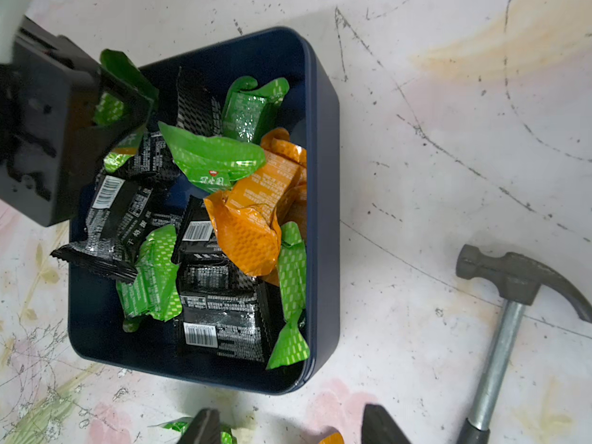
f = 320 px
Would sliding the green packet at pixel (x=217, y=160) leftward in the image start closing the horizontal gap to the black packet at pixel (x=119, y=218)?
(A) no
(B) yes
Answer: (B) yes
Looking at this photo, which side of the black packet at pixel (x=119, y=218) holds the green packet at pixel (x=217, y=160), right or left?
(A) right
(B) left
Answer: (A) right
